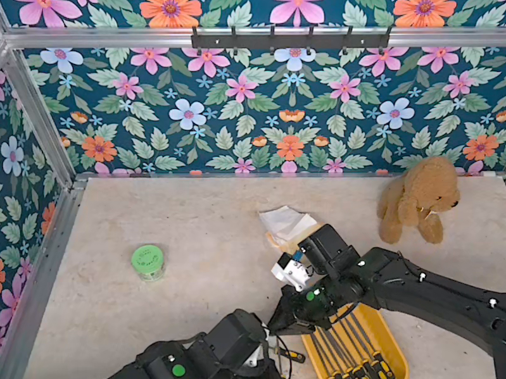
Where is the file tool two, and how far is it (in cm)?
(374, 371), 88.5 cm
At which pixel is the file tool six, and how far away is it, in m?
(346, 378), 0.878 m
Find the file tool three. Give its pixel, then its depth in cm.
(361, 366), 89.7 cm
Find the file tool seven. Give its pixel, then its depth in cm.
(335, 377), 87.7 cm
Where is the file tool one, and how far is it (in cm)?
(383, 368), 88.5 cm
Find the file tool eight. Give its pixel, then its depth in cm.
(299, 358), 90.0 cm
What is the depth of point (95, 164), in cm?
124.8
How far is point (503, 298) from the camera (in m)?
0.53
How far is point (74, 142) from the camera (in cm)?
118.7
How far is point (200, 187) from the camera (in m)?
1.23
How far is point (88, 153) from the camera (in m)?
1.21
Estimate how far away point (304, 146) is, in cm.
119.4
